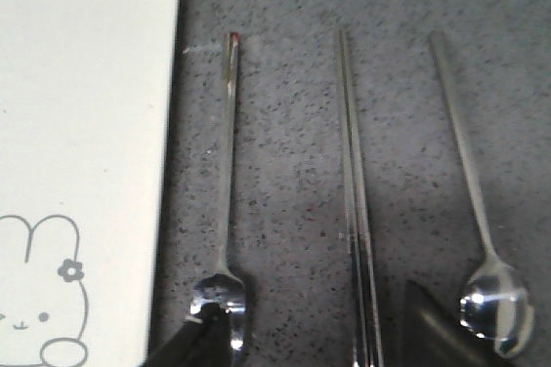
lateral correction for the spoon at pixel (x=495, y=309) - Right.
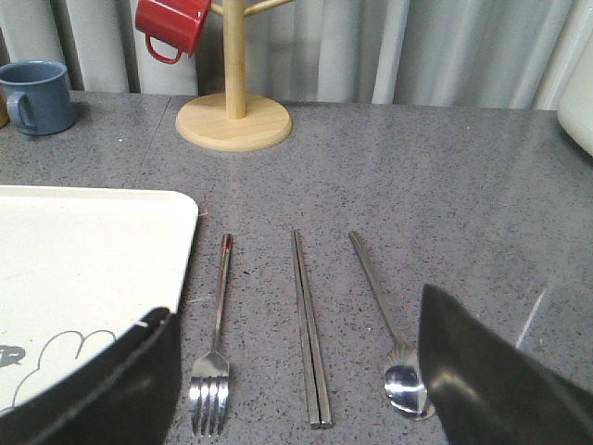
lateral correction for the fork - Left.
